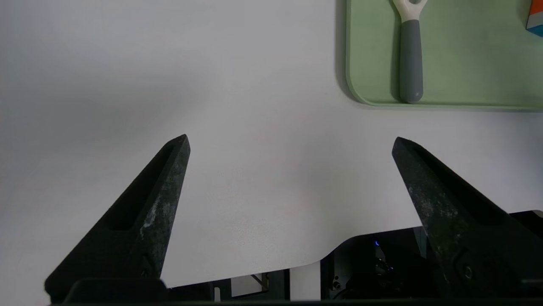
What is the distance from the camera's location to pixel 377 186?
306 millimetres

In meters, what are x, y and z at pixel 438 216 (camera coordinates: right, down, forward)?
(0.057, 0.021, 0.093)

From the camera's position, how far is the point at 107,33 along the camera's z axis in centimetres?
21.7

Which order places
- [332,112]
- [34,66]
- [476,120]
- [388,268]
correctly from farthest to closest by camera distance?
1. [388,268]
2. [476,120]
3. [332,112]
4. [34,66]

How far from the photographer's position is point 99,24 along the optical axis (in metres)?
0.215

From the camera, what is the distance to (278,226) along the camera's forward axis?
0.900 feet

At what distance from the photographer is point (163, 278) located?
245 millimetres

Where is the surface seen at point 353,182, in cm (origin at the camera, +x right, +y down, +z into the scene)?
(8.9, 3.0, 29.6)

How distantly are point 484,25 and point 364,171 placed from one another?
0.239 metres

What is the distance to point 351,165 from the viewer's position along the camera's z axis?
293mm

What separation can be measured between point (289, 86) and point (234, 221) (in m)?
0.140

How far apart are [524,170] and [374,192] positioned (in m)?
0.247

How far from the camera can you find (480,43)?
1.088ft

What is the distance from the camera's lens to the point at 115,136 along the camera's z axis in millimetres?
225

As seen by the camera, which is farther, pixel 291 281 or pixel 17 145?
pixel 291 281

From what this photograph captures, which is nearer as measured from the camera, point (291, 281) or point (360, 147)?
point (360, 147)

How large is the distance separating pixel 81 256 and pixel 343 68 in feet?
0.894

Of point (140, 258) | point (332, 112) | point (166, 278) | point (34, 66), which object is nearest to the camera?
point (140, 258)

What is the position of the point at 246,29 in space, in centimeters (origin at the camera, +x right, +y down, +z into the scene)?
(-2.2, -11.5, 25.0)

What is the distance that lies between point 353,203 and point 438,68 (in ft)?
0.611

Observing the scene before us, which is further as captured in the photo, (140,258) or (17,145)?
(17,145)

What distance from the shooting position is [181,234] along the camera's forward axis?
0.247 meters

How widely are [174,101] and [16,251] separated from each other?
16.8 centimetres
